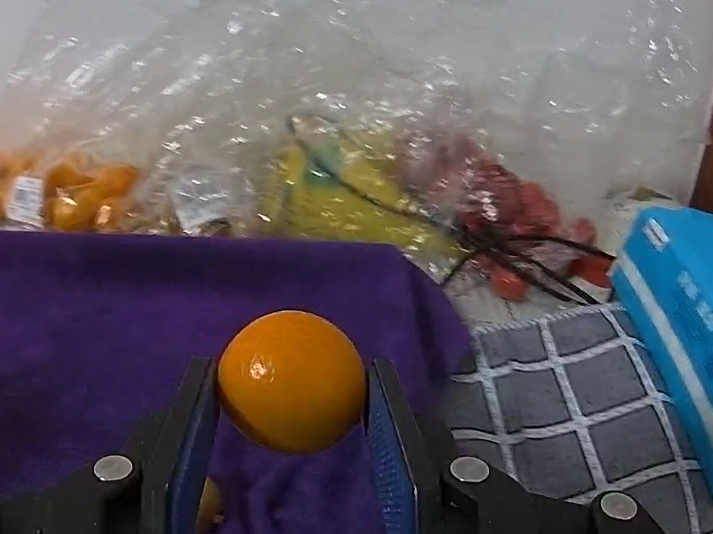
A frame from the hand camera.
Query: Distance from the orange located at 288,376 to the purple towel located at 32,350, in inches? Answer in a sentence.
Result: Taking depth into account, the purple towel located at 32,350 and the orange located at 288,376 are 8.7 in apart.
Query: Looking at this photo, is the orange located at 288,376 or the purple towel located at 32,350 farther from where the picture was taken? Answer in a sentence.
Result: Of the pair the orange located at 288,376 and the purple towel located at 32,350, the one farther out is the purple towel.
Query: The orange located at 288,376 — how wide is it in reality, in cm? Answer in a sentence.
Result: The orange located at 288,376 is roughly 3.2 cm across.
